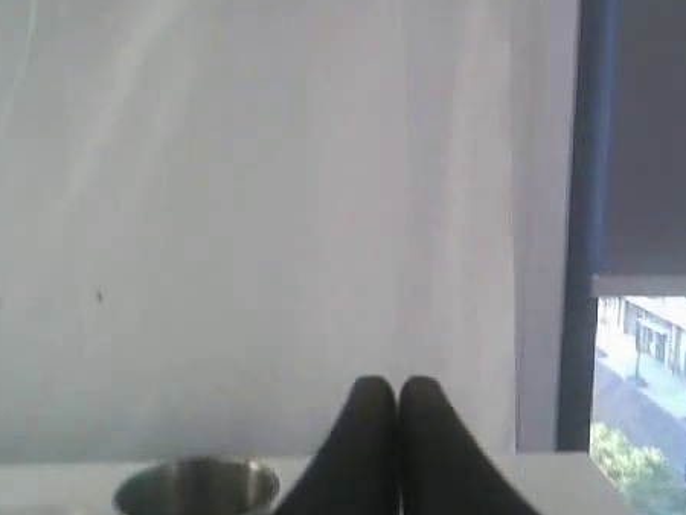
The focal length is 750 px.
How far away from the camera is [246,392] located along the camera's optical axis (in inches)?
32.43

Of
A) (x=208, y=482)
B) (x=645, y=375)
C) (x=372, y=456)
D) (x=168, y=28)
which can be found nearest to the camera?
(x=372, y=456)

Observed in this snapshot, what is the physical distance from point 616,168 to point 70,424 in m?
0.647

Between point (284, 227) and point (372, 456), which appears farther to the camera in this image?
point (284, 227)

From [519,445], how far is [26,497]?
19.88 inches

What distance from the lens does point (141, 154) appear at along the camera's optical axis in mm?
771

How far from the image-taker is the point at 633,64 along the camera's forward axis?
78.5 cm

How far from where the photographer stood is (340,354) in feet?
2.686

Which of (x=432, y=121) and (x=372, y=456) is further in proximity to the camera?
(x=432, y=121)

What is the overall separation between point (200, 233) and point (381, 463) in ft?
2.349

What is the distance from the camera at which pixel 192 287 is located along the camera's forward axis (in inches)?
31.42

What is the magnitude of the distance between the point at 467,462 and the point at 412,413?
0.015m

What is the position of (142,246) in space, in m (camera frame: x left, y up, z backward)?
(0.206, 0.012, -0.788)

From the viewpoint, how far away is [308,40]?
0.754 m

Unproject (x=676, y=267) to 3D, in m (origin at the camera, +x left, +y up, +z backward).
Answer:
(-0.377, -0.011, -0.838)

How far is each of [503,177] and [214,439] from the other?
1.387 feet

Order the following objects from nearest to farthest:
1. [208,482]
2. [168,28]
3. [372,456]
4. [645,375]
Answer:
[372,456] < [208,482] < [168,28] < [645,375]

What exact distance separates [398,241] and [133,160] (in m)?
0.283

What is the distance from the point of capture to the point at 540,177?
0.787 metres

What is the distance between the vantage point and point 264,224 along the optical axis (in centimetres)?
78.8

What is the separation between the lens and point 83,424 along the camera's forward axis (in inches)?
32.27

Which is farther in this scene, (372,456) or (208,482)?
(208,482)

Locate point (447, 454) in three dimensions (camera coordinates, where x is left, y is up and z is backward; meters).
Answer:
(-0.013, -0.024, -0.092)
